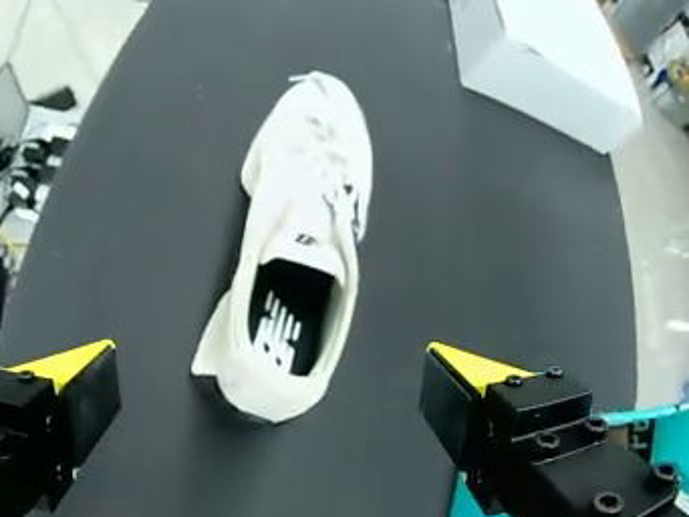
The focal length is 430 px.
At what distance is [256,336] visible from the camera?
0.292 metres

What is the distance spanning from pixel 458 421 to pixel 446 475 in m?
0.305

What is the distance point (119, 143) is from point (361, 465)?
348 mm

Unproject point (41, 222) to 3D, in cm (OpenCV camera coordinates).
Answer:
(-24.8, -2.3, 28.7)

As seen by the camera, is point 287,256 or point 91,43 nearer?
point 287,256

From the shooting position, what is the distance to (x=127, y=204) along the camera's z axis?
319mm

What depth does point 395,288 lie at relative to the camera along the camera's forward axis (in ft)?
1.254

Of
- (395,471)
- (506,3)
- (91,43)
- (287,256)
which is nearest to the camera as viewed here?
(287,256)

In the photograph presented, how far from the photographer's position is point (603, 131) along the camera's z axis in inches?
20.97

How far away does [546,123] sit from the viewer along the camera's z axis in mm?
543

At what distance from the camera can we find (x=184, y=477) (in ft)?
0.904

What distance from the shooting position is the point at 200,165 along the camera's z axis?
0.351 metres

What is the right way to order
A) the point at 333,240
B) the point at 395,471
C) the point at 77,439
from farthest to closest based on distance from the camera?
1. the point at 395,471
2. the point at 333,240
3. the point at 77,439

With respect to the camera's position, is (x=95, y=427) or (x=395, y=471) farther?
(x=395, y=471)

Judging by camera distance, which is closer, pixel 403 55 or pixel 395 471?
pixel 395 471

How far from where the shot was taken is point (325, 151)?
0.303 m

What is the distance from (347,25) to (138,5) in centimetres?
125.0

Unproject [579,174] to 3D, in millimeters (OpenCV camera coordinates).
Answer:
(341, -107, 537)

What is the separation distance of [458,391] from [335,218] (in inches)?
7.61

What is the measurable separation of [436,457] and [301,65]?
414mm

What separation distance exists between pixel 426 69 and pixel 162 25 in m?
0.320

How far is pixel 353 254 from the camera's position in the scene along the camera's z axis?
0.274 m

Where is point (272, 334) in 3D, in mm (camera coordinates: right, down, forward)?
(-49, 55, 297)
